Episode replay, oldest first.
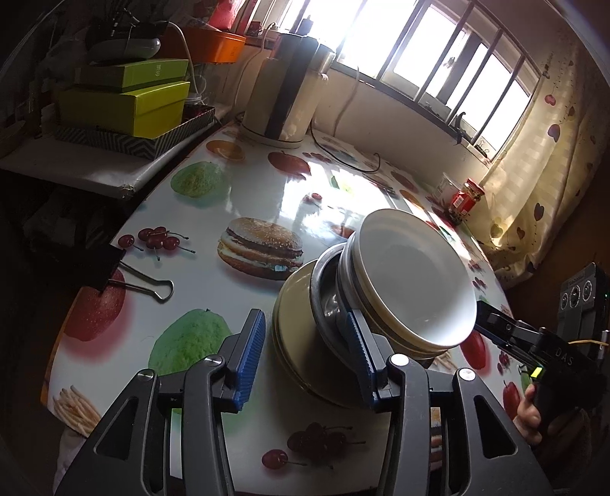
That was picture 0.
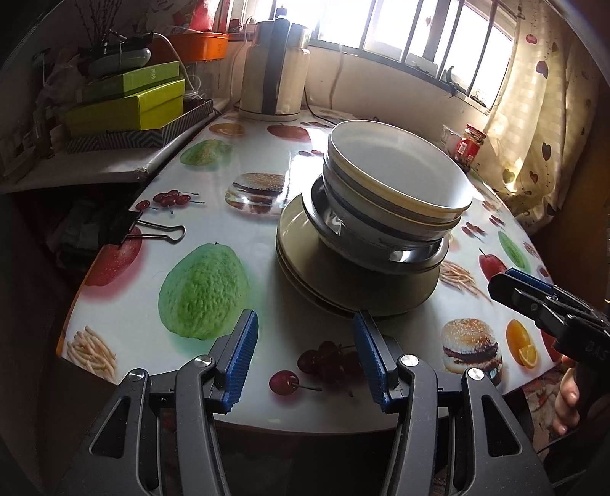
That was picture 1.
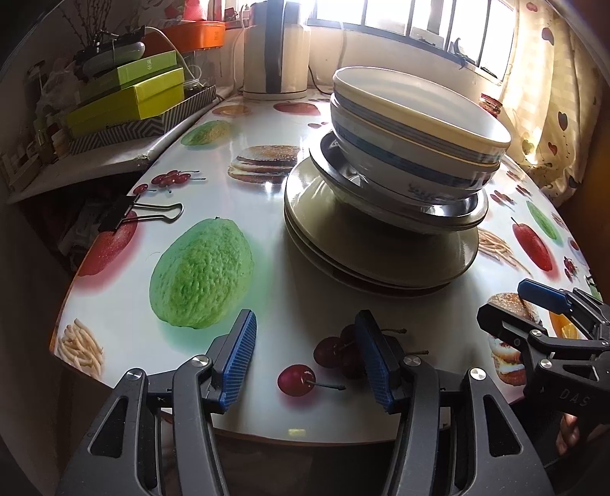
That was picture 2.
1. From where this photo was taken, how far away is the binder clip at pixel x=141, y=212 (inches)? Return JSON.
{"result_in": 7.0}
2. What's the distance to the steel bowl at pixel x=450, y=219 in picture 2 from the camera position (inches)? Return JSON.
{"result_in": 3.9}
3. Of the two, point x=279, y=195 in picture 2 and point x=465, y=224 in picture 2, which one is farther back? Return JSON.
{"result": "point x=279, y=195 in picture 2"}
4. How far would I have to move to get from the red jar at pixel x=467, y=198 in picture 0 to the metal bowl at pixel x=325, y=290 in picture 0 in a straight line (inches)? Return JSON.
{"result_in": 22.5}
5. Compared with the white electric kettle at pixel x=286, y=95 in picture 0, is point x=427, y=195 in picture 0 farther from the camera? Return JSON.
{"result": true}
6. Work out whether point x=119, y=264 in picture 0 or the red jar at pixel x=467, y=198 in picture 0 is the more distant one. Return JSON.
{"result": "red jar at pixel x=467, y=198 in picture 0"}
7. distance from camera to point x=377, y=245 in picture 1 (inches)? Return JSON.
{"result_in": 5.6}
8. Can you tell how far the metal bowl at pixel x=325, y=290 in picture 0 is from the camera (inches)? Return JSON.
{"result_in": 6.1}
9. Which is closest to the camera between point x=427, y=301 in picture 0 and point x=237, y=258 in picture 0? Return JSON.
{"result": "point x=427, y=301 in picture 0"}
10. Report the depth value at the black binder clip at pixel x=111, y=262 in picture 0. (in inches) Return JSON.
{"result_in": 6.5}
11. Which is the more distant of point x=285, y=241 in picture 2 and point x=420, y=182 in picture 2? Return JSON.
{"result": "point x=285, y=241 in picture 2"}
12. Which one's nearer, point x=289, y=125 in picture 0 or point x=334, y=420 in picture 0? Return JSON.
{"result": "point x=334, y=420 in picture 0"}
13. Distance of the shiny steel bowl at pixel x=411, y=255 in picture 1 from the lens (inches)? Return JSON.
{"result_in": 5.9}
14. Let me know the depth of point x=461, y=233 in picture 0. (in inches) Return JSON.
{"result_in": 21.4}
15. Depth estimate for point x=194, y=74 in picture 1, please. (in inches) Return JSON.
{"result_in": 15.8}
